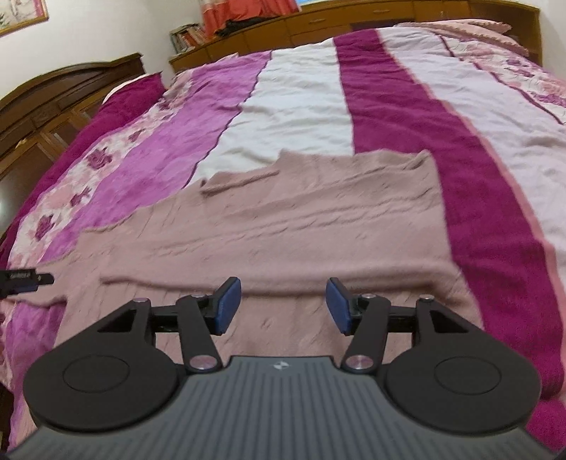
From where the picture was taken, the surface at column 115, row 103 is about 1038 mm away.
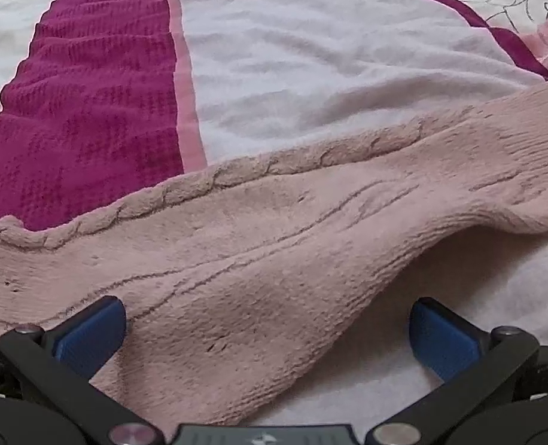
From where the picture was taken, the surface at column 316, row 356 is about 133 mm away.
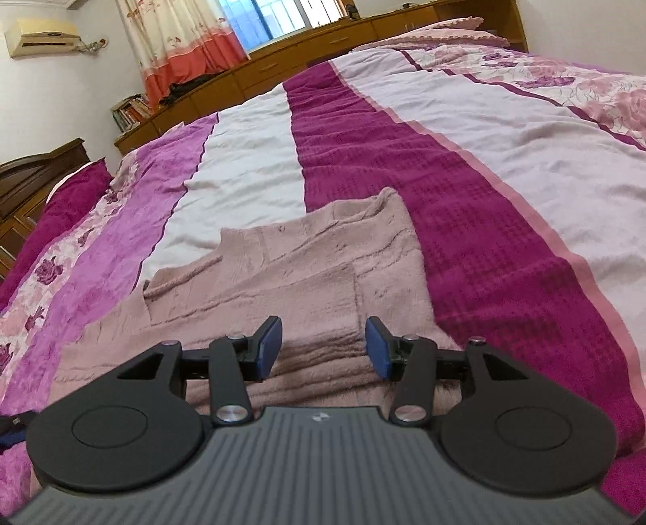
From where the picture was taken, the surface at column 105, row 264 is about 522 mm away.
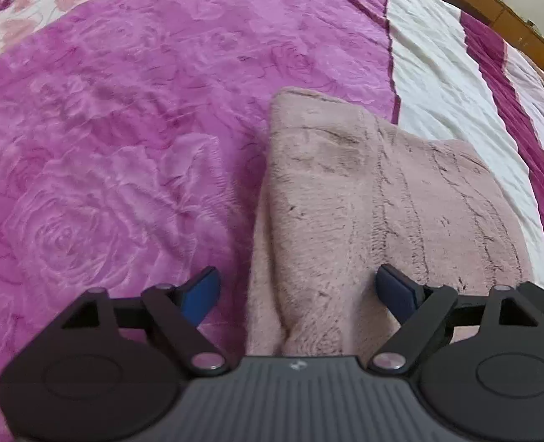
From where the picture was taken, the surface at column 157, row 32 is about 267 mm away.
